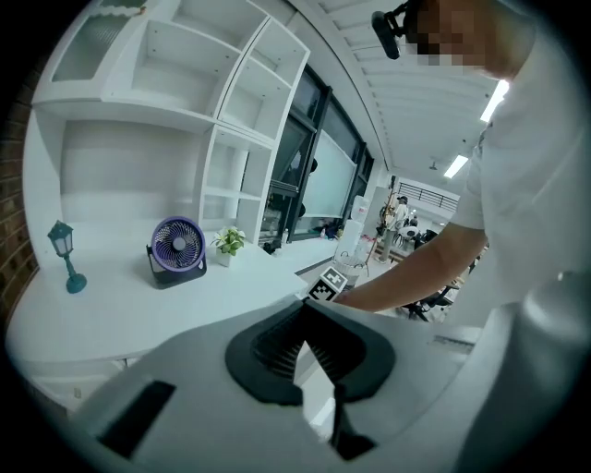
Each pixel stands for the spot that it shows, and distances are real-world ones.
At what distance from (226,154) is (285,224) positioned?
1195 millimetres

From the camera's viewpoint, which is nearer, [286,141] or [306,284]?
[306,284]

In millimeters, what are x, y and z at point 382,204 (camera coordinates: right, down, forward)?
(2189, -783, 3226)

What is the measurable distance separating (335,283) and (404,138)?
3585 mm

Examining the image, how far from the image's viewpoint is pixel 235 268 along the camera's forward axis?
501 millimetres

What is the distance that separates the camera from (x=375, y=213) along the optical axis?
335.2 centimetres

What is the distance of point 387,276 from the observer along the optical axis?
0.27 m

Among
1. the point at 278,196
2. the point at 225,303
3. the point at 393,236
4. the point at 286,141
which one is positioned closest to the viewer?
the point at 225,303

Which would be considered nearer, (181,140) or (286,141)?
(181,140)

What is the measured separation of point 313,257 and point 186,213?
1673mm

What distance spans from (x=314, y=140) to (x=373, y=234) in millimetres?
2831

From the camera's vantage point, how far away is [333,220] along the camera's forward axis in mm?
2979

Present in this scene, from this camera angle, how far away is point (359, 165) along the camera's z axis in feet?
8.97

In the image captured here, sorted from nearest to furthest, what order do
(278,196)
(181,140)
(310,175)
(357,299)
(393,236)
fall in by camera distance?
1. (357,299)
2. (181,140)
3. (278,196)
4. (310,175)
5. (393,236)

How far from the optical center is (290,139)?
1357 mm

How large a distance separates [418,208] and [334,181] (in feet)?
19.18

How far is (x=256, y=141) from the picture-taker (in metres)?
0.51

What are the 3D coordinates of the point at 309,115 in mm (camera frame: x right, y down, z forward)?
(147, -1470, 1391)

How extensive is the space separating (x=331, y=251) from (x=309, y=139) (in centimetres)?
184.9

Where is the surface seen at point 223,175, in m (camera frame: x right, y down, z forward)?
(-0.447, -0.364, 0.749)

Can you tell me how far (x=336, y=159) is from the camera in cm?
212.8

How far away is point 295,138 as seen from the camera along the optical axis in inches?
55.06

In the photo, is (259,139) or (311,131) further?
(311,131)
